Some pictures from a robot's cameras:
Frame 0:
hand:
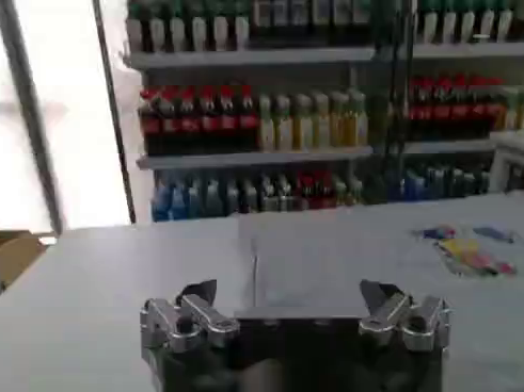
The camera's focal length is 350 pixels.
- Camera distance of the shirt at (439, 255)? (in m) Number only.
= 0.411
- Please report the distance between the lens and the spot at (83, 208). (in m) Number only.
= 1.912
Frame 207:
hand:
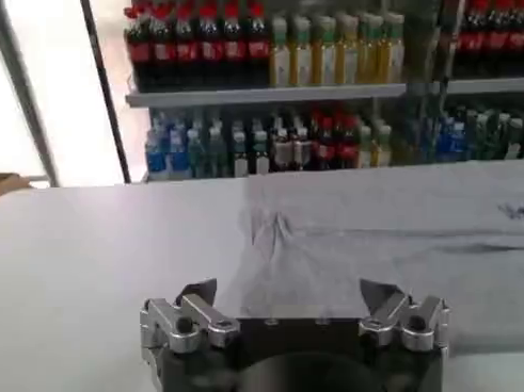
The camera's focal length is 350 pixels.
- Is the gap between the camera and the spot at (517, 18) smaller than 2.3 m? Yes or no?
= Yes
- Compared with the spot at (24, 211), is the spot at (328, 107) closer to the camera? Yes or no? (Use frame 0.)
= Yes
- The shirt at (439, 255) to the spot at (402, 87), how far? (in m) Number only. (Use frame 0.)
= 0.894
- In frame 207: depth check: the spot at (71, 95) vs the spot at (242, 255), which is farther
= spot at (71, 95)
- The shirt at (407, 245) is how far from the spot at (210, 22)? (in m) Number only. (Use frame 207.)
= 0.971
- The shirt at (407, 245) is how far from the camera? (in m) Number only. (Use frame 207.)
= 0.304
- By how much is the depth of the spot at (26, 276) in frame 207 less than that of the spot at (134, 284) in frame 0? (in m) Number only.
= 0.097
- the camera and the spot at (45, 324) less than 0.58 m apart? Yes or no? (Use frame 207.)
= Yes
